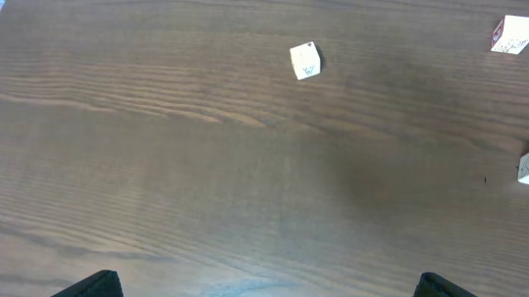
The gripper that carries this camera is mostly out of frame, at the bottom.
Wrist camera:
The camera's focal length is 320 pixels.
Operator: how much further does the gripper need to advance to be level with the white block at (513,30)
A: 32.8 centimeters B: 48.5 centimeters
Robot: A
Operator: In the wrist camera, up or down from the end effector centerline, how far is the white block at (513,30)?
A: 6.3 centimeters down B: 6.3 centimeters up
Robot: B
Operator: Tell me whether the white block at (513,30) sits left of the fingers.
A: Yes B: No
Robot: B
